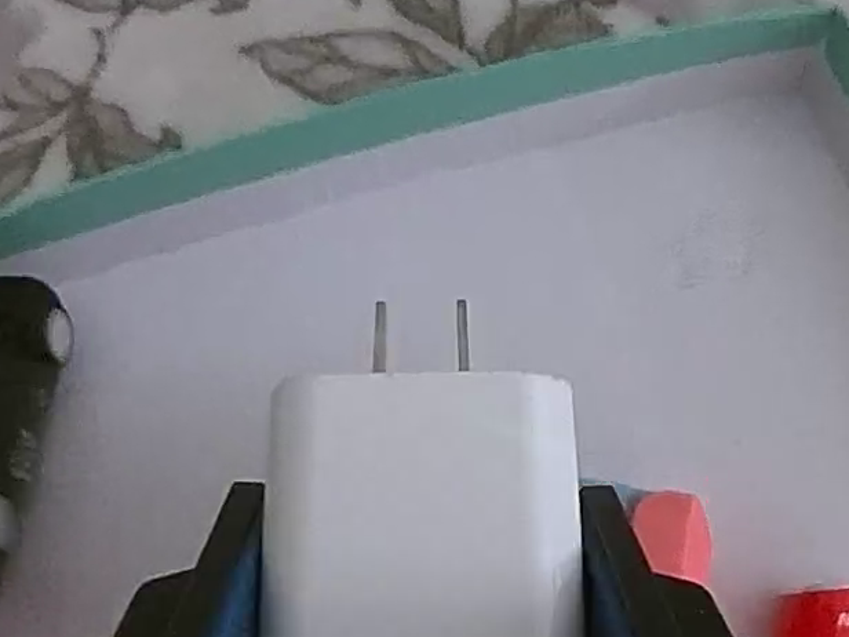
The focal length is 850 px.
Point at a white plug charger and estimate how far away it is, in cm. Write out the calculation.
Pixel: (423, 497)
Opposite edges: (265, 501), (576, 496)
Apparent size = √((576 - 265)² + (501 - 496)²) = 311 px
Actual size ≈ 4.0 cm
Depth = focal length × actual size / apparent size = 850 × 4.0 / 311 = 10.9 cm
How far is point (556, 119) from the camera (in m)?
0.186
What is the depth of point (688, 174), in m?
0.189
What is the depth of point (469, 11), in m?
0.215
